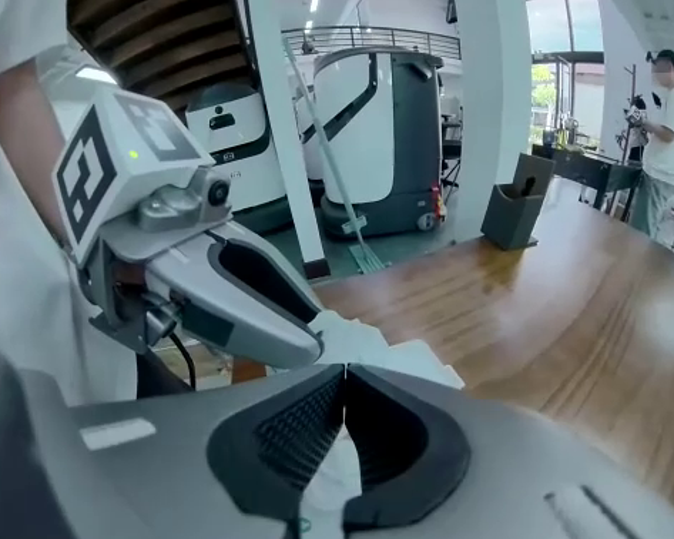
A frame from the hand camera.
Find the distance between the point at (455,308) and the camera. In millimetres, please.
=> The point at (455,308) sits about 252 mm away.
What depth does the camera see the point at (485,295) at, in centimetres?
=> About 25.8 cm.
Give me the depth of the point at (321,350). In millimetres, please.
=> The point at (321,350) sits about 121 mm away.
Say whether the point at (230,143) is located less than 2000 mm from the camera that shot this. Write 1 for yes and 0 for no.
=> 1
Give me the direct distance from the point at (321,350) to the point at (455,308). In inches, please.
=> Approximately 8.2 in.
